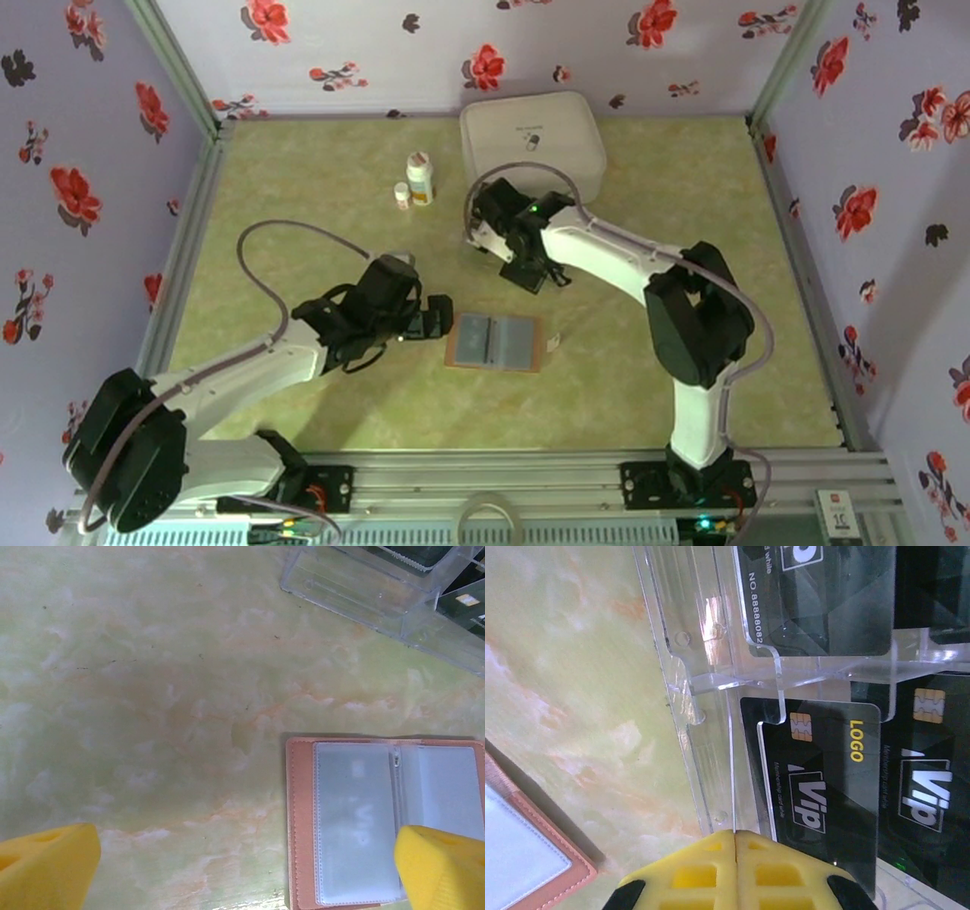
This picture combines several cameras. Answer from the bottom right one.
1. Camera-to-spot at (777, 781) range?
124 mm.
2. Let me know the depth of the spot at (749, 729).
The depth is 123 mm.
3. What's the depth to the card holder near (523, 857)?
130 mm or so.
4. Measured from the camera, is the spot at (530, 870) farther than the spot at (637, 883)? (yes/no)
Yes
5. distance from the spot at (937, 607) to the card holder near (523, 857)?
About 183 mm.
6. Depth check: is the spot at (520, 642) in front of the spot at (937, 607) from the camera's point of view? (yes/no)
No
